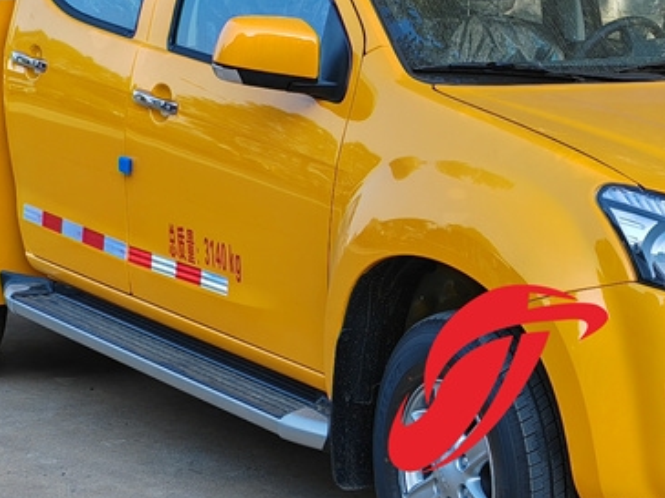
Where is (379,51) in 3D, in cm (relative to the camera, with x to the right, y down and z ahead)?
(13, -55, 496)

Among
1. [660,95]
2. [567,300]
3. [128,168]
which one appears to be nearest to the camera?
[567,300]

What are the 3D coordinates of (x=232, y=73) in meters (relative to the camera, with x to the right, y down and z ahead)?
(-0.30, -0.53, 5.37)

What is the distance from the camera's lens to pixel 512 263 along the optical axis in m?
4.24

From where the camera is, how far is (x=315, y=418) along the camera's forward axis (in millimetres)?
4993

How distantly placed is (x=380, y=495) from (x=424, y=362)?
1.59ft

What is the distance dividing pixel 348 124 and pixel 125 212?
1.29m

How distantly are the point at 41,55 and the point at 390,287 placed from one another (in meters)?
2.21

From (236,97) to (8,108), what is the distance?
1622mm

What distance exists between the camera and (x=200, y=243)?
5.57 metres

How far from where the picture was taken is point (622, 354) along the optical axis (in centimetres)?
405

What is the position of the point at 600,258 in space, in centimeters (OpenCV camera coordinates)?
(62, 2, 409)

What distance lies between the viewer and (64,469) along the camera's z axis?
20.0 ft

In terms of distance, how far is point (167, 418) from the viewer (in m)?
6.78

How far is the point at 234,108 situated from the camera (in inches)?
211

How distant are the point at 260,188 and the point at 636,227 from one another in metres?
1.48

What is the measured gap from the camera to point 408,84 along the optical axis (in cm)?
482

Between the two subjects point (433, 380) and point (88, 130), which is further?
point (88, 130)

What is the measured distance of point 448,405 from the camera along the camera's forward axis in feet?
14.7

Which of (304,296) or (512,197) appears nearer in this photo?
(512,197)

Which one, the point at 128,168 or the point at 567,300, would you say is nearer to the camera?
the point at 567,300

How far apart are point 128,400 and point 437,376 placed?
2.82 metres

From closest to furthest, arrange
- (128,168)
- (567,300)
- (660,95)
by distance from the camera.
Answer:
1. (567,300)
2. (660,95)
3. (128,168)
